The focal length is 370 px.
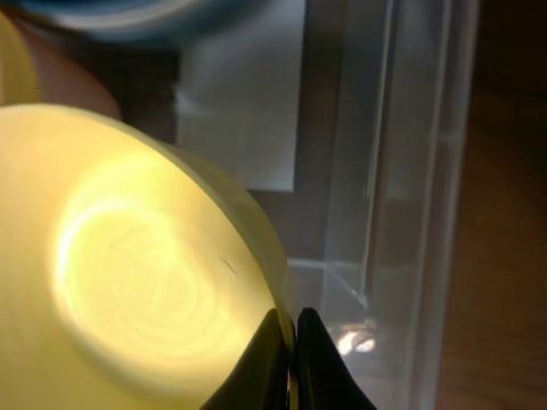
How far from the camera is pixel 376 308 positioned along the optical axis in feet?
0.740

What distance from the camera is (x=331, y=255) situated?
0.224 metres

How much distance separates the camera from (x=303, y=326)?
0.080 metres

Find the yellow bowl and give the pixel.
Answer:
(99, 262)

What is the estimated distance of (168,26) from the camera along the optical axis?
219 mm

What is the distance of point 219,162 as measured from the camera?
222 mm

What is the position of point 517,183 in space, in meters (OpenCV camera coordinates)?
(0.148, -0.013, 0.216)

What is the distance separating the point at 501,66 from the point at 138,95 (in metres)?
0.217

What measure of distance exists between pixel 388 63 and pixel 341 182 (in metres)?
0.077

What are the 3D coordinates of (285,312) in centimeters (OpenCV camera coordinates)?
(0.3, 2.6, 8.9)

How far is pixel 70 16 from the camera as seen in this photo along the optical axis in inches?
8.74

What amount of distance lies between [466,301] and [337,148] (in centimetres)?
12.3

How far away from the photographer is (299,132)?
0.715ft

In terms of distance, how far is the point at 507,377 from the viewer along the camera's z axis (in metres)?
0.223

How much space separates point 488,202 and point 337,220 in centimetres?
9.2
